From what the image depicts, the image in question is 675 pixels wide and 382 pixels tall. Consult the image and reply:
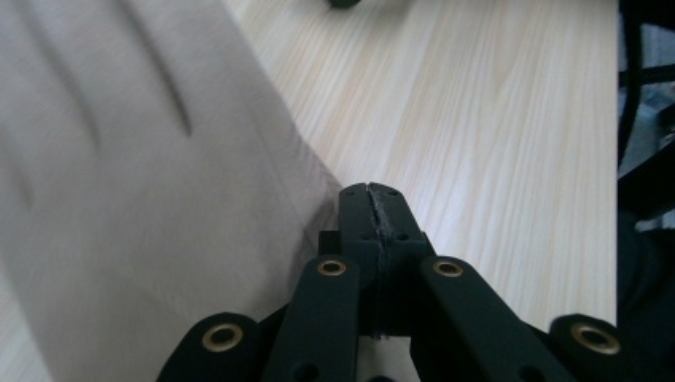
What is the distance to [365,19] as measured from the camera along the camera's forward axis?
0.17 m

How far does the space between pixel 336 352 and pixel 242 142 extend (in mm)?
97

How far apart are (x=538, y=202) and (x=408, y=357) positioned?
0.10 metres

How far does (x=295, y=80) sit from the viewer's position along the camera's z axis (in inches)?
5.71

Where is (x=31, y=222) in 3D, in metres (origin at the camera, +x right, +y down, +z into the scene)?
(-0.094, 0.009, 0.106)

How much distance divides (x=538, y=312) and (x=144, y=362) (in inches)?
5.37

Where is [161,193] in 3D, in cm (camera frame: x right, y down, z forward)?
(-6.0, 0.1, 11.7)

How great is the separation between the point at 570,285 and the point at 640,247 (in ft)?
0.63

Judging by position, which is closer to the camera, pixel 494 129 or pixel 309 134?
pixel 309 134

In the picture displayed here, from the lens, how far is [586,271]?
5.58 inches

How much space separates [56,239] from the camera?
4.15 inches

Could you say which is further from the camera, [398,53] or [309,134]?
[398,53]

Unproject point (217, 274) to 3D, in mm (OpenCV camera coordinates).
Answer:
(-39, 27, 112)

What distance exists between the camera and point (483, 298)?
6.3 cm

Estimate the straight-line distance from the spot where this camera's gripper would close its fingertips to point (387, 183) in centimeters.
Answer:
2.7

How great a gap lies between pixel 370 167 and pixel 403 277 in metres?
0.07

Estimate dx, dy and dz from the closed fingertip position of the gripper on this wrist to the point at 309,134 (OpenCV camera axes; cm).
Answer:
(-2.1, -3.0, 2.4)

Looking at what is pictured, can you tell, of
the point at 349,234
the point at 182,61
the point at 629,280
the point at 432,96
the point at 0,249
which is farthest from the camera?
the point at 629,280

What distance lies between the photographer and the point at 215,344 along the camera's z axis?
0.06 m

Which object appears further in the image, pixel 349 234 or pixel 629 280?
pixel 629 280

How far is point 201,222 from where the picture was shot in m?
0.12

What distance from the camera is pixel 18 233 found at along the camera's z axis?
10.4 centimetres

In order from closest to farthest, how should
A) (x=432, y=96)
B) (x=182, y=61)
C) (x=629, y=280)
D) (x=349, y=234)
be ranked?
(x=349, y=234), (x=182, y=61), (x=432, y=96), (x=629, y=280)

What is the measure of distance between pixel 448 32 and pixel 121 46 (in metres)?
0.15

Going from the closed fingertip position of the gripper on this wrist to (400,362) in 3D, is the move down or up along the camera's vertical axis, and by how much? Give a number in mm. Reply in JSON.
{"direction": "down", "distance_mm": 40}

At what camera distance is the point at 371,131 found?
0.14m

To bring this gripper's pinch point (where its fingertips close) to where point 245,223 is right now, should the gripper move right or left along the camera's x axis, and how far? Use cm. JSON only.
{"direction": "left", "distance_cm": 4.1}
